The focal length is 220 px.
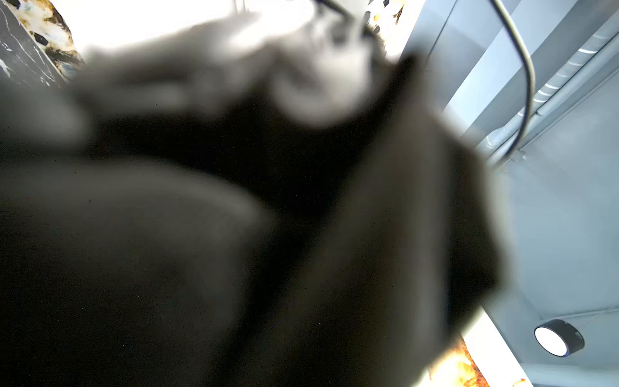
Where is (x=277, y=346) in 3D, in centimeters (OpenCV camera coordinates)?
(-0.6, 3.5, 5.5)

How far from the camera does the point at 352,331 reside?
0.053 meters

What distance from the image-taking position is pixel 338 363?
0.052 m

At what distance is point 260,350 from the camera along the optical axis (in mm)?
53

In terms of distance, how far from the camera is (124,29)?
497 mm

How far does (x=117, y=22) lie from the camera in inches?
19.09

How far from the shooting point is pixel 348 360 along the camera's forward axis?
2.02 inches

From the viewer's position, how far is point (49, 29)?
0.450 m

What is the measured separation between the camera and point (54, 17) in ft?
1.448

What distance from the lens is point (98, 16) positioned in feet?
1.533
